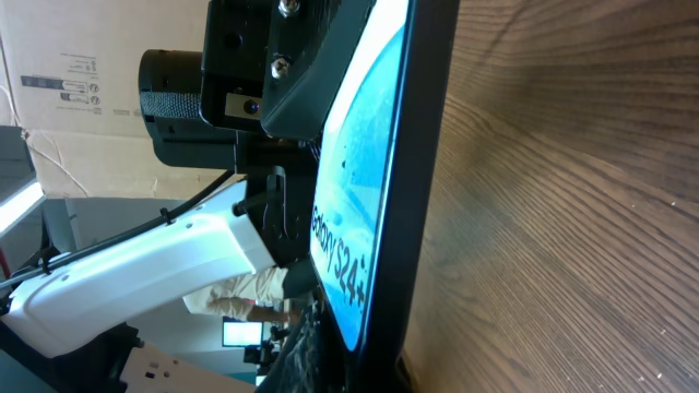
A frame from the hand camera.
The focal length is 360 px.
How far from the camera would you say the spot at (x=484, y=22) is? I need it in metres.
Around 0.336m.
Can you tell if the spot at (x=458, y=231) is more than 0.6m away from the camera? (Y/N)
N
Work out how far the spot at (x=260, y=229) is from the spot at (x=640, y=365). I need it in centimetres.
It's about 23.4cm.
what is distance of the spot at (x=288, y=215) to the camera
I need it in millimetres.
The spot at (x=288, y=215) sits about 235mm away.
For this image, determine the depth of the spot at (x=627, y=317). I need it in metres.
The depth is 0.196m.
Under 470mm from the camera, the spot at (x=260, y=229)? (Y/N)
Y
